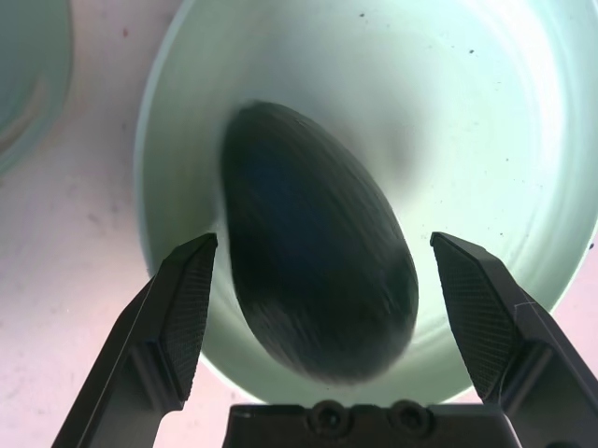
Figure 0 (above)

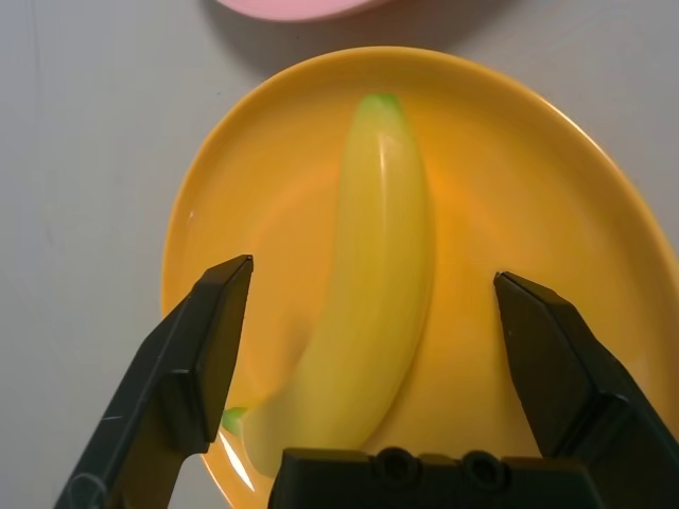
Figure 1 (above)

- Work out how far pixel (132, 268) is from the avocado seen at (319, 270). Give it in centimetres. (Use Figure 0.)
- It's about 7.2 centimeters.
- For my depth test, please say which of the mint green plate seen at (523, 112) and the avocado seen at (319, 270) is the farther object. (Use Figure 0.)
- That's the mint green plate.
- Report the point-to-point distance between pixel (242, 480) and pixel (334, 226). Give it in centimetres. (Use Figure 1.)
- Around 12.1 centimeters.
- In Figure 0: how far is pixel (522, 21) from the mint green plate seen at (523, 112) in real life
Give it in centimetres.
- It's about 3.3 centimeters.
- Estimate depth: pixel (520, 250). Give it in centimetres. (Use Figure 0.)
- Somewhere near 16.2 centimeters.
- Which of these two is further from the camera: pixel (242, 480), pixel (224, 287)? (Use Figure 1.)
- Pixel (242, 480) is further.
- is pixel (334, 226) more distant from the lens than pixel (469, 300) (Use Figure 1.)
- Yes
